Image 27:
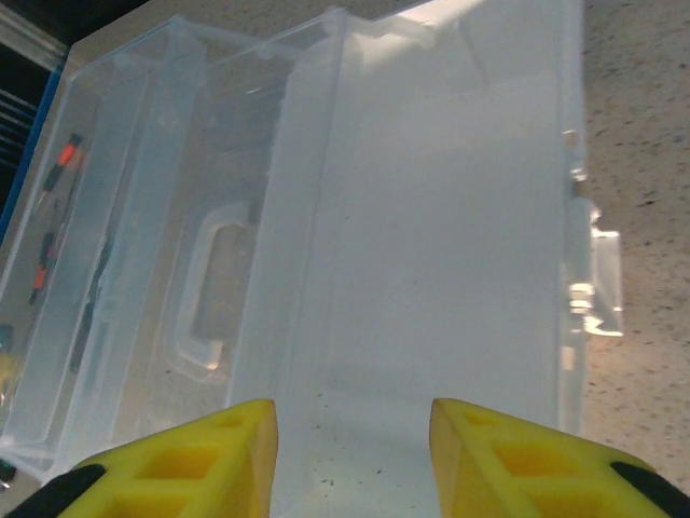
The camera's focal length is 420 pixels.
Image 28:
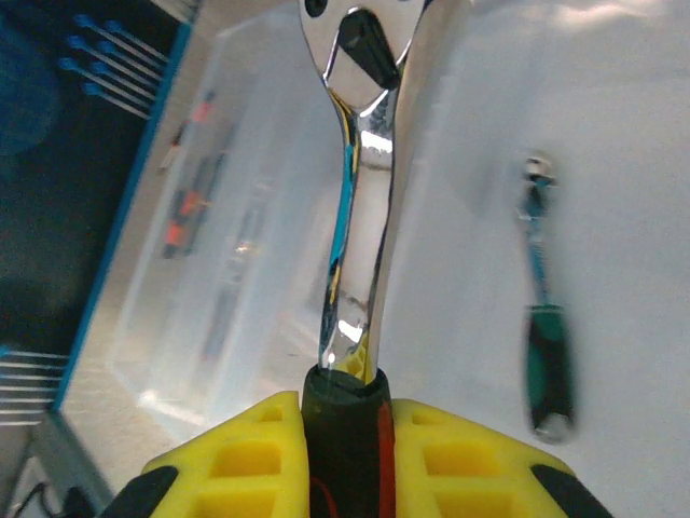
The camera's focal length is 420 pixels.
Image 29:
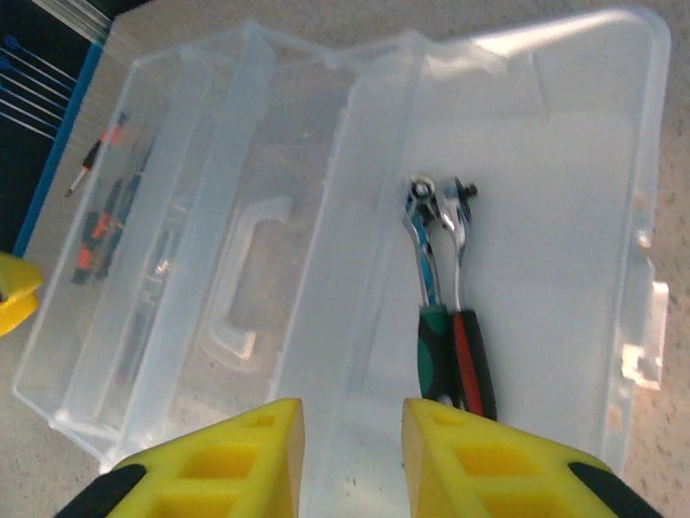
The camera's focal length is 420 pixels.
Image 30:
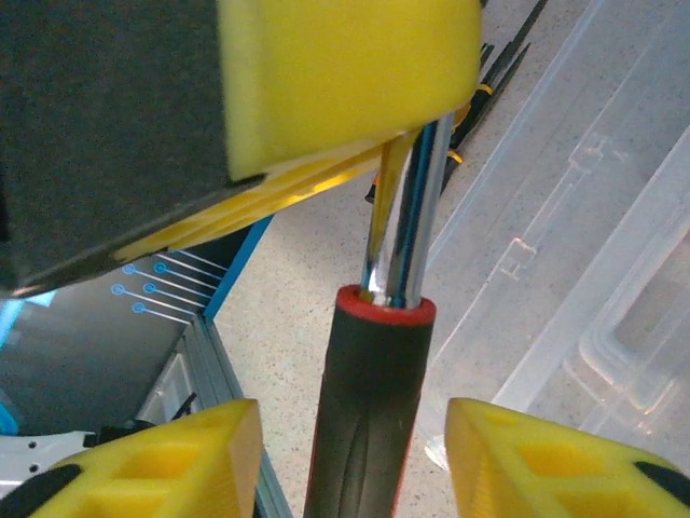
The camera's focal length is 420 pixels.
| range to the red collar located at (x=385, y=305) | 2.8 inches |
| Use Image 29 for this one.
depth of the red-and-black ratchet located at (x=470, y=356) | 8.8 inches |
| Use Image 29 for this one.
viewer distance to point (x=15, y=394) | 9.6 inches |
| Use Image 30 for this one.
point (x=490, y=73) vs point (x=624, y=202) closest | point (x=624, y=202) |
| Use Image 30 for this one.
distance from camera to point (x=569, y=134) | 11.9 inches |
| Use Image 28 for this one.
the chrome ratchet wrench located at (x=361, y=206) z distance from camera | 2.9 inches |
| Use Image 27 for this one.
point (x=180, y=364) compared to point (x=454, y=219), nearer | point (x=454, y=219) |
